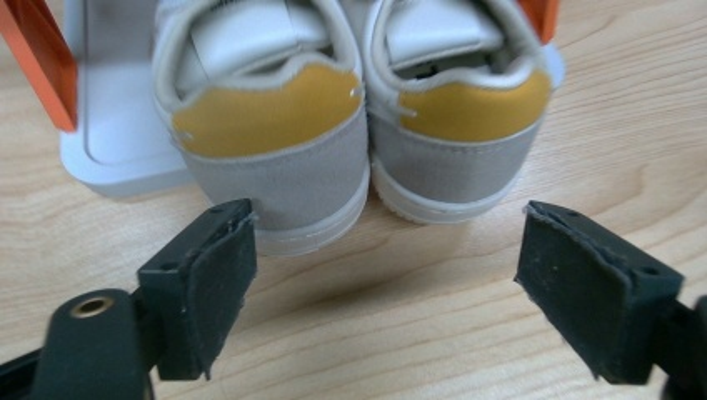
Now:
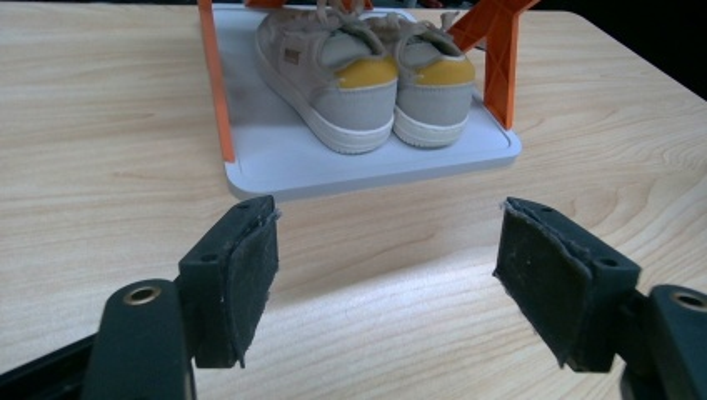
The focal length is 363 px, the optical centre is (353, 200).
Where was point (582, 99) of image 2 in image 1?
out of view
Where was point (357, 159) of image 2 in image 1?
hidden
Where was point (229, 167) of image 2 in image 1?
[66, 141]
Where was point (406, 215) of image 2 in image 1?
hidden
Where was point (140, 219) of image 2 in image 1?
out of view
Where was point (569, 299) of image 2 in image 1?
on the gripper
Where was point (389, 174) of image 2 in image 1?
hidden
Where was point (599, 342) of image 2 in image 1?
on the gripper
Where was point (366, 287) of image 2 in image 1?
[260, 337]
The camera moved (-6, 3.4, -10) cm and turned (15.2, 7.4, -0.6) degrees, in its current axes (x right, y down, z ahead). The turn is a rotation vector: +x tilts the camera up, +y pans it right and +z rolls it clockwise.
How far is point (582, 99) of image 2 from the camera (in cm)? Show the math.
Same point in image 1: out of view, so can't triangulate
Estimated depth ≈ 40.3 cm
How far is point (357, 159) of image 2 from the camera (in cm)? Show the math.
Same point in image 1: hidden, so can't triangulate
Estimated depth ≈ 26.9 cm
